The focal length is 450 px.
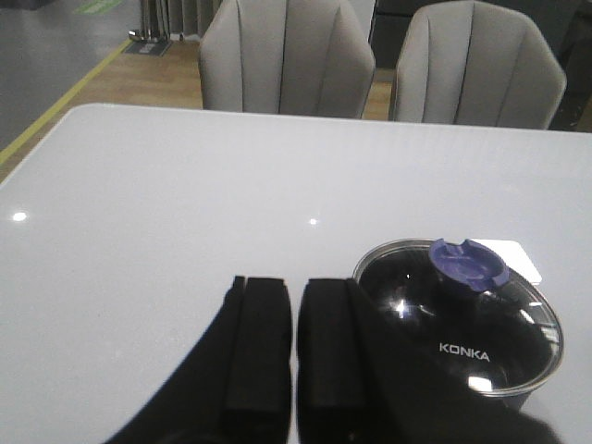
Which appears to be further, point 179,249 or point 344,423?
point 179,249

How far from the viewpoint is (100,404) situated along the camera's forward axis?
380 mm

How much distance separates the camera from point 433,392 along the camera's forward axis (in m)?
0.07

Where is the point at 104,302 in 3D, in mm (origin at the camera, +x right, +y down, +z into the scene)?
(-199, 104, 470)

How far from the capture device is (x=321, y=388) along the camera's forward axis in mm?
80

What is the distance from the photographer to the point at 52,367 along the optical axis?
405 millimetres

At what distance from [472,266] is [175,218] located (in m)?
0.38

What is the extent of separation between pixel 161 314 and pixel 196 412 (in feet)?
1.39

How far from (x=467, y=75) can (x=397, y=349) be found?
1397 mm

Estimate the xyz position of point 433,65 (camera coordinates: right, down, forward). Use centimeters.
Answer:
(38.7, -38.6, 129.2)

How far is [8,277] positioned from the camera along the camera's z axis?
48.7 centimetres

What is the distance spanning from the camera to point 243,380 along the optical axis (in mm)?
76

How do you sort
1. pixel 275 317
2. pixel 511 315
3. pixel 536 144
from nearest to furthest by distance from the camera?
pixel 275 317, pixel 511 315, pixel 536 144

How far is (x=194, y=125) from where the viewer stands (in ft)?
2.70

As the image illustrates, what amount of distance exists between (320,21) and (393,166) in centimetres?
67.9

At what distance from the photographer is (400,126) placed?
0.90 meters

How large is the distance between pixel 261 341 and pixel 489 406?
40 mm

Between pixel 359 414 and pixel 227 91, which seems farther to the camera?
pixel 227 91

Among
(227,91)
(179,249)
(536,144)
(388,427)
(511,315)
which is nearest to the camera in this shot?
(388,427)

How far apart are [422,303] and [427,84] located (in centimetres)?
106.3

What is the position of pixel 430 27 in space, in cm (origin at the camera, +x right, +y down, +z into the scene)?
(37.0, -48.2, 126.4)

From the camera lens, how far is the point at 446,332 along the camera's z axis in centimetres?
34.2

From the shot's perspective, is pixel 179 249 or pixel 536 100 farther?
pixel 536 100
